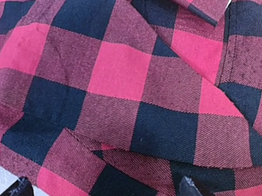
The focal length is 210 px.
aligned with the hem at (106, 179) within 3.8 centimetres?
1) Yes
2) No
1)
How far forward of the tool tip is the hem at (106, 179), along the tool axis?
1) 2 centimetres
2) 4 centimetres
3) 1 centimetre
1)
